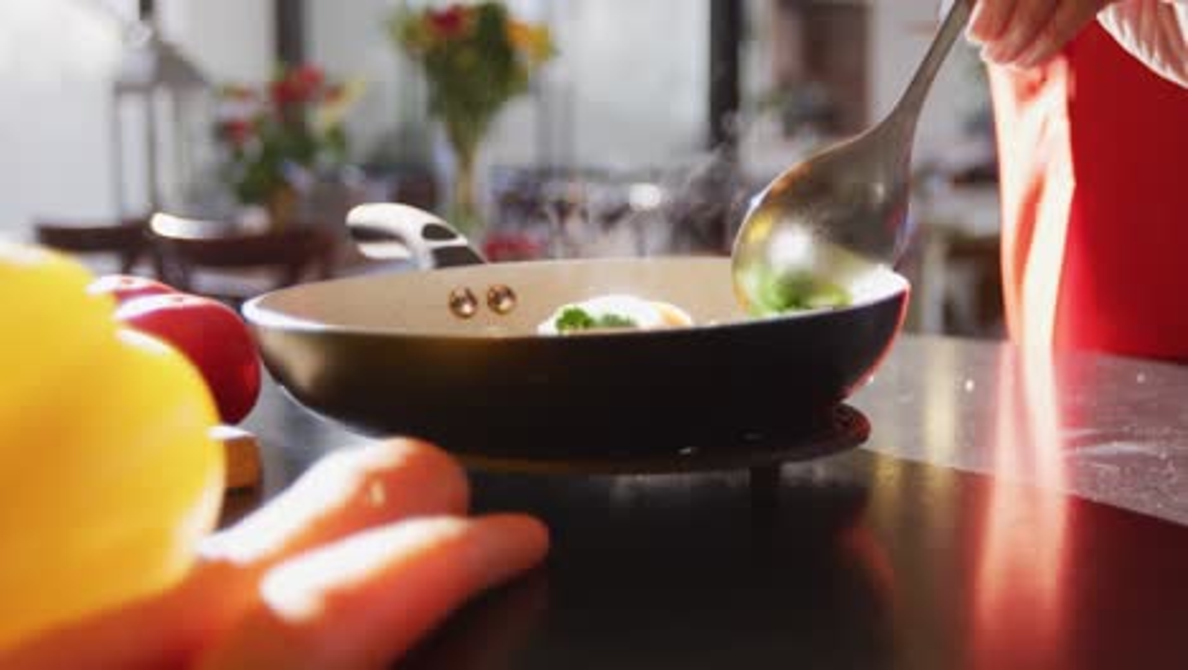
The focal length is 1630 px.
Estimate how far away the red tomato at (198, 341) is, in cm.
79.2
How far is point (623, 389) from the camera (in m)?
0.602
